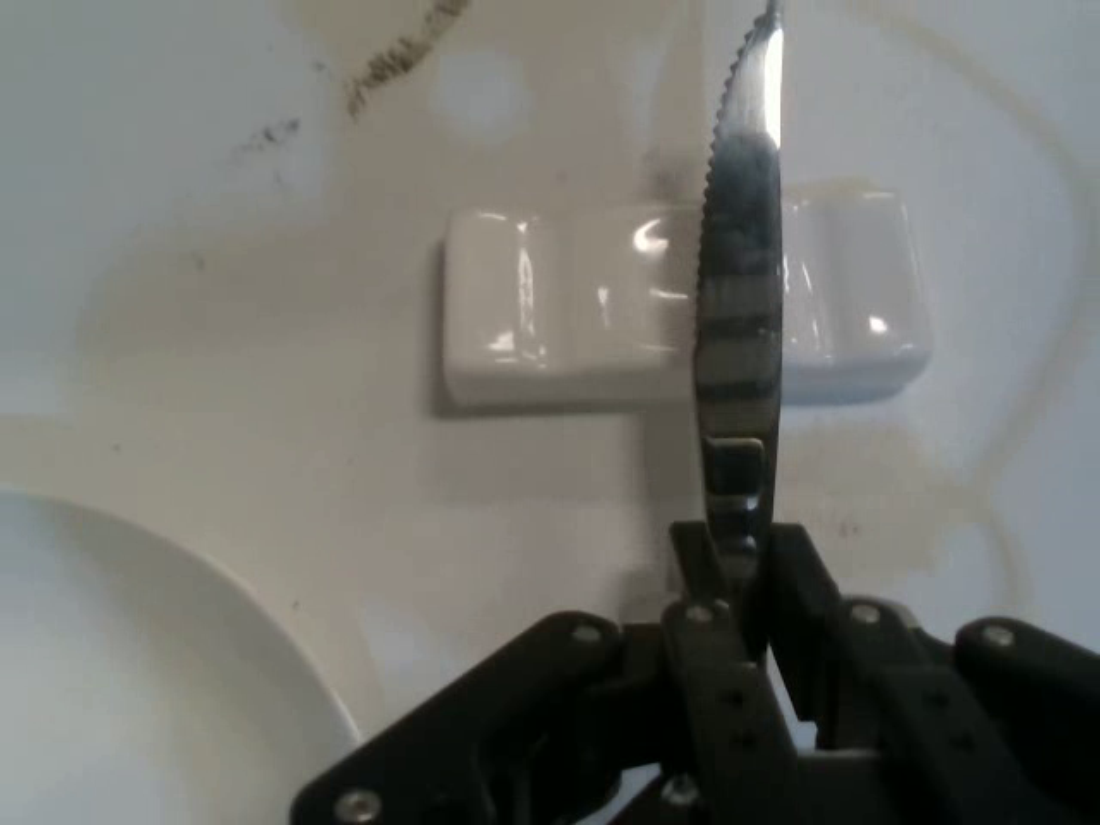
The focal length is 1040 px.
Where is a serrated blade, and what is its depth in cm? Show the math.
Location: (739, 310)
Opposite edges: (698, 277), (783, 279)
Size in pixels = sqrt((783 - 698)^2 + (279 - 277)^2) = 85 px
Actual size ≈ 1.4 cm
Distance from the camera = focal length * actual size / size in pixels = 1040 * 1.4 / 85 = 17.1 cm
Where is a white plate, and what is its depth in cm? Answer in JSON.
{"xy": [158, 703], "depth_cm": 20.0}
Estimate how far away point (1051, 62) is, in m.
0.237
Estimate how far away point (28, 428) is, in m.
0.218
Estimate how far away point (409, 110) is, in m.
0.232
